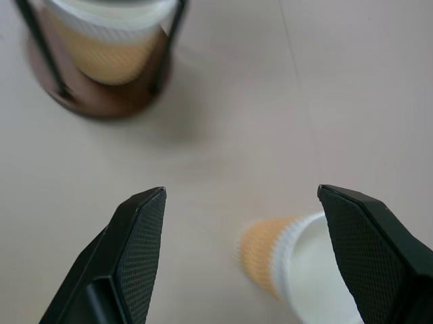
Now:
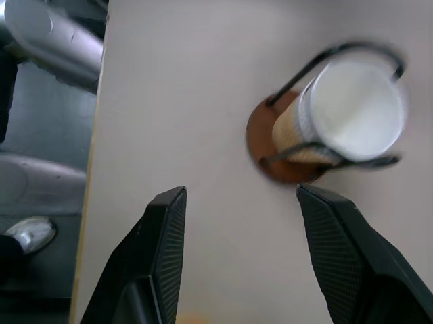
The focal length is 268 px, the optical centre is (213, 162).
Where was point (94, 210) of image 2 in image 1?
out of view
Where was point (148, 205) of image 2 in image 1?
on the gripper
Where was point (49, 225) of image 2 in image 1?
out of view
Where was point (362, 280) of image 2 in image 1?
on the gripper
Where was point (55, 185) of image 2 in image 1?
out of view
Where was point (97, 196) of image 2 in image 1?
out of view
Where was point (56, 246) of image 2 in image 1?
out of view
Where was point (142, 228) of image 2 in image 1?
on the gripper
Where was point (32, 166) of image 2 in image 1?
out of view
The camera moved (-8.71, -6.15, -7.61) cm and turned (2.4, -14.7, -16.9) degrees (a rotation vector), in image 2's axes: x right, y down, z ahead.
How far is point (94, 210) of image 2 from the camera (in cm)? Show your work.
Same point in image 1: out of view, so can't triangulate
Depth ≈ 26.0 cm
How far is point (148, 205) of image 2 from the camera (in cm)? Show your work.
Same point in image 1: it moves with the camera, so can't triangulate
Depth ≈ 8.2 cm
